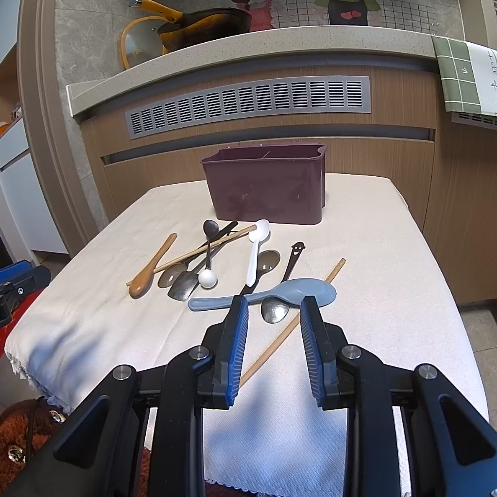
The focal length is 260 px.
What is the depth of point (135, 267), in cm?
33.8
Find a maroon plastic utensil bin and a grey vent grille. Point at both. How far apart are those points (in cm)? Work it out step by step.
Maroon plastic utensil bin: pixel (274, 182), depth: about 35.7 cm
Grey vent grille: pixel (312, 93), depth: about 46.0 cm
Gap in the image plane: about 22.6 cm
Depth gap = 46.0 - 35.7 = 10.3 cm
Straight-line distance = sqrt(gap in the image plane^2 + depth gap^2) = sqrt(22.6^2 + 10.3^2) = 24.8 cm
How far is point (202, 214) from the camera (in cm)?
45.8
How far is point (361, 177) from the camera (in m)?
0.522
